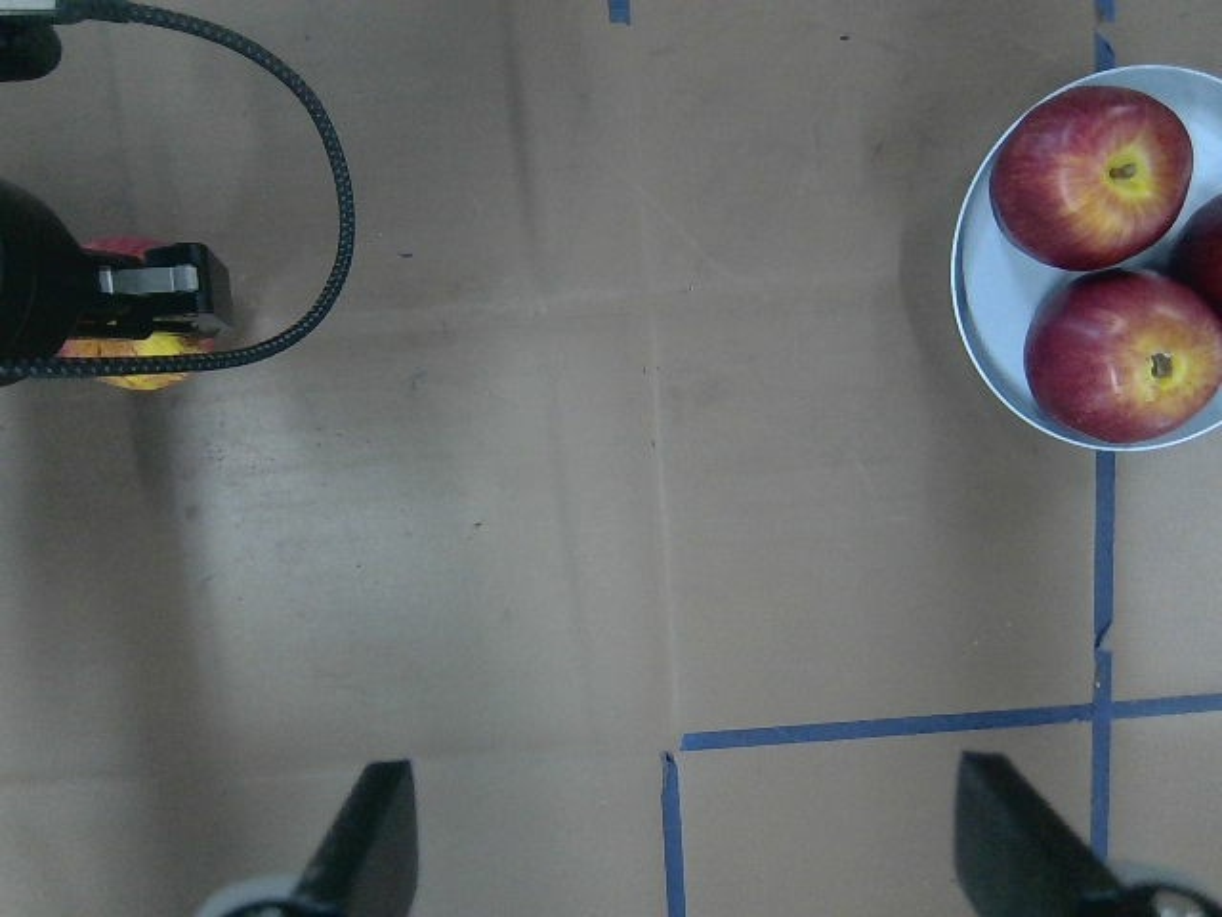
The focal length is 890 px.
How wide does the hand have to open to take the darker apple at (1089, 186)? Round it. 3 in
Please report the distance between the lens and the darker apple at (1089, 186). Round it. 15 in
